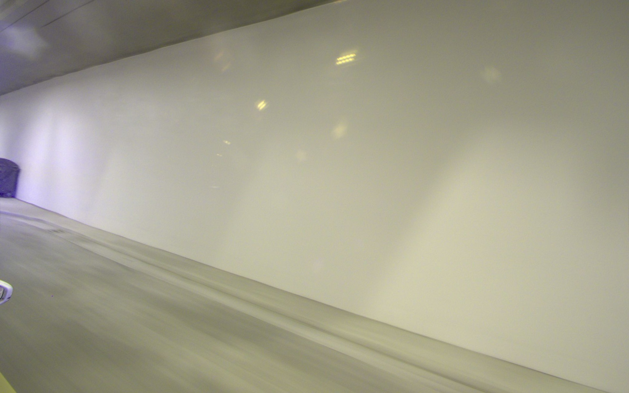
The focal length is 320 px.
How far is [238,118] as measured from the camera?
5.85 m

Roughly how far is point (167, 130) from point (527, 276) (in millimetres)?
6963

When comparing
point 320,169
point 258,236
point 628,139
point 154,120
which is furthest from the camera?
point 154,120

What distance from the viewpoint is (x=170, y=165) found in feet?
22.7

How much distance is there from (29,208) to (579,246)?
14348 mm

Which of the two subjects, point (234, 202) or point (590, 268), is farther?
point (234, 202)

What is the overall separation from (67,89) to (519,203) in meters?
12.6

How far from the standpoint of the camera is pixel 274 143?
17.7ft

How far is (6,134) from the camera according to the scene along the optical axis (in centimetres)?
1413

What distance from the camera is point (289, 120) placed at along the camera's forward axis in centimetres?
522

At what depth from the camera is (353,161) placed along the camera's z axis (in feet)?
15.0

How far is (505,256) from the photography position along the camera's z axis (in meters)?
3.54

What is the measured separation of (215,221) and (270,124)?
2.04m

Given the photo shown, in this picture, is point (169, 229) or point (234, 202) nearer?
point (234, 202)

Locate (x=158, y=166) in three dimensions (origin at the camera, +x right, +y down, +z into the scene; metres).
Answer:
(-3.50, -0.84, 7.19)

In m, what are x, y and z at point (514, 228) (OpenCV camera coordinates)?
(2.13, 0.23, 3.48)

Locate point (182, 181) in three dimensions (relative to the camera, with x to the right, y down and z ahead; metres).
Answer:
(-2.76, -0.48, 6.68)

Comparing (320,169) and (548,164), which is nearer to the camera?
(548,164)

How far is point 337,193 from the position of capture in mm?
4686

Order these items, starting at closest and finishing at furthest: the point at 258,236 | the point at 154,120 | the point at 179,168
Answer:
the point at 258,236 → the point at 179,168 → the point at 154,120

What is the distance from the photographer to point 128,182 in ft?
25.8

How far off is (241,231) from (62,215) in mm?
7747

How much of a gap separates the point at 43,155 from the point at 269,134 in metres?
10.4
